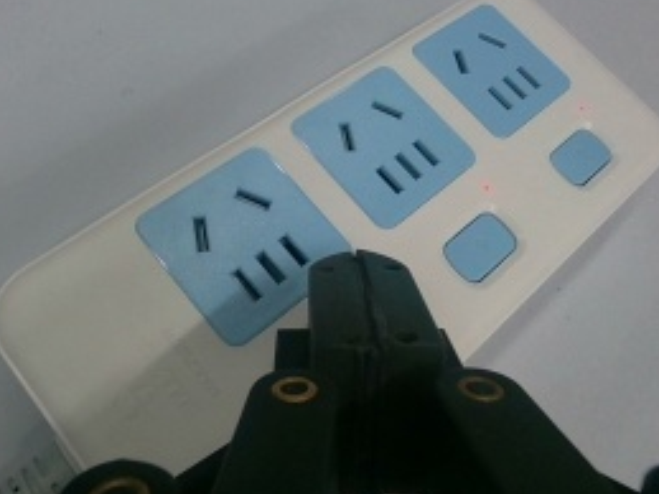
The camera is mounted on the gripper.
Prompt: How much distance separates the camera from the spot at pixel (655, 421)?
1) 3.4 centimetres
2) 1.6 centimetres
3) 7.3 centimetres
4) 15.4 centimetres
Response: 4)

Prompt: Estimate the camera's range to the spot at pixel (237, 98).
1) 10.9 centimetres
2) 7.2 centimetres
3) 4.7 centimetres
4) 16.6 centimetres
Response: 4)

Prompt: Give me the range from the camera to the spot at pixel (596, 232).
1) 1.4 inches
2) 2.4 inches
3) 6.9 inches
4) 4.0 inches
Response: 3)

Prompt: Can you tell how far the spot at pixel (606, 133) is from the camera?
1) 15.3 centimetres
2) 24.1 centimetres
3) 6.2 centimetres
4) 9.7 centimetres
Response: 1)

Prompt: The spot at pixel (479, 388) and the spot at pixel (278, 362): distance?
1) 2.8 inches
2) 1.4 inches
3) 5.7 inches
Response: 2)

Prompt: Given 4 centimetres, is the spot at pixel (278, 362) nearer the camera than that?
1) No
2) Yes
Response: 1)

